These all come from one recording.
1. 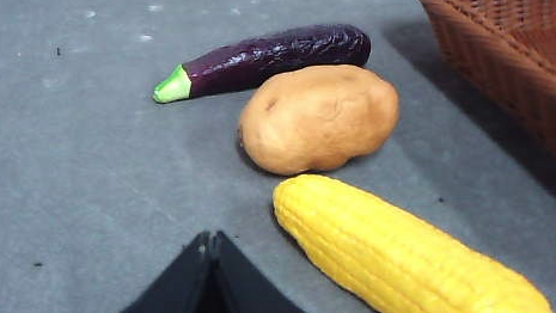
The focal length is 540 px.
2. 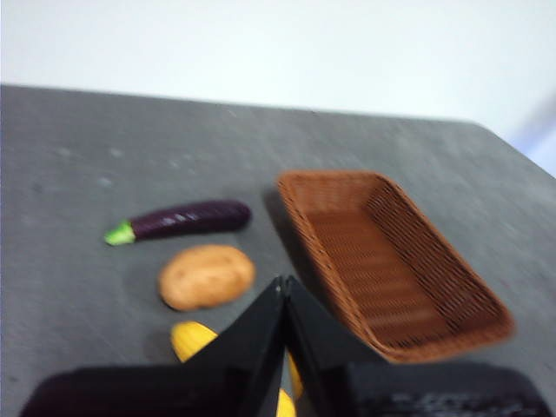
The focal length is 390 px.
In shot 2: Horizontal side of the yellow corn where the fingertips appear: right
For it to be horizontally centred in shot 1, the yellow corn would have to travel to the left.
